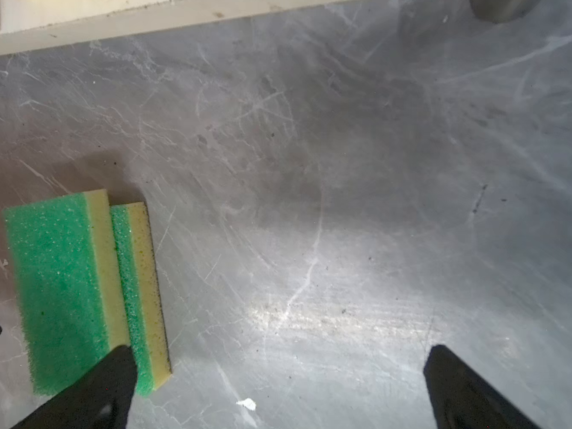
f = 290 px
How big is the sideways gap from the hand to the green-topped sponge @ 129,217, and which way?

93 millimetres to the left

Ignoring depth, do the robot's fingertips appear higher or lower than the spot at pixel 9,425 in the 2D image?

higher

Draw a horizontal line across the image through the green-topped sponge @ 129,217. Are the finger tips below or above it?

below

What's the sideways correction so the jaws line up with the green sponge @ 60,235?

128 millimetres to the left

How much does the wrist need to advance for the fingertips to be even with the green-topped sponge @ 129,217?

93 millimetres

